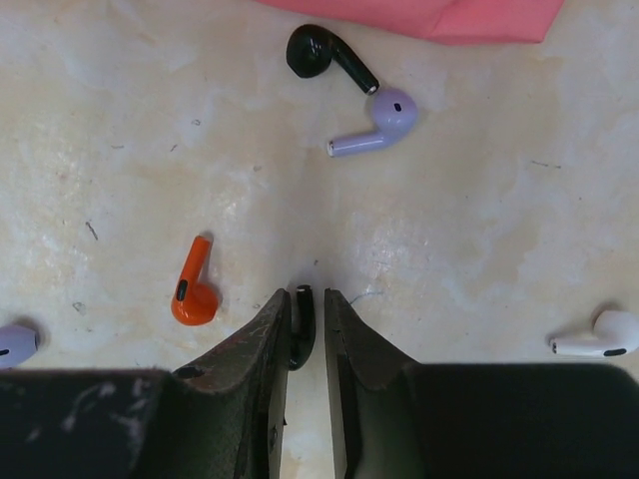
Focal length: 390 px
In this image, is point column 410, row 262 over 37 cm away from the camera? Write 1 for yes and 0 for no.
0

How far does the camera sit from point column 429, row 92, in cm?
Somewhere near 13.8 cm.

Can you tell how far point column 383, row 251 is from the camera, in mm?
I'd say 149 mm.

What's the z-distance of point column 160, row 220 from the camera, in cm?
Maybe 14.4 cm.

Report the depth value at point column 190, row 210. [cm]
Maybe 14.3 cm.

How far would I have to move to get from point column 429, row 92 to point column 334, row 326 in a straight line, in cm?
Approximately 8.9 cm.

